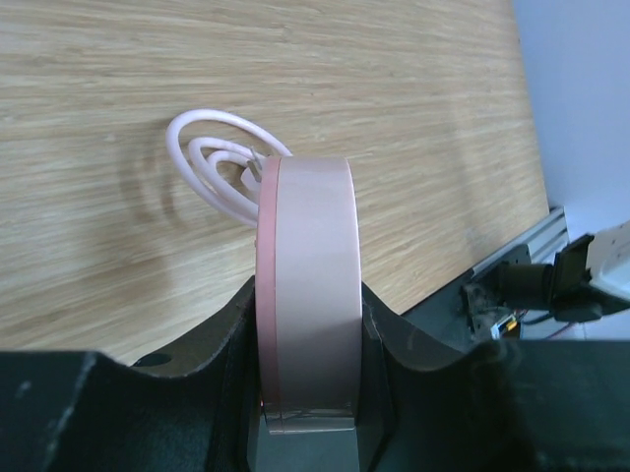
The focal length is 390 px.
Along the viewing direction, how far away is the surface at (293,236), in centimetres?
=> It's about 10.2 cm away.
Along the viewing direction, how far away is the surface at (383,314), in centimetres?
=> It's about 10.4 cm away.
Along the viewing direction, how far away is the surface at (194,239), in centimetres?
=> It's about 26.0 cm away.
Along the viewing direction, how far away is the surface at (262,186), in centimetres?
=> It's about 11.1 cm away.
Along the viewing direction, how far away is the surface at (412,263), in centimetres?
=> It's about 41.7 cm away.
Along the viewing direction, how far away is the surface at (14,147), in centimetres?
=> It's about 20.0 cm away.
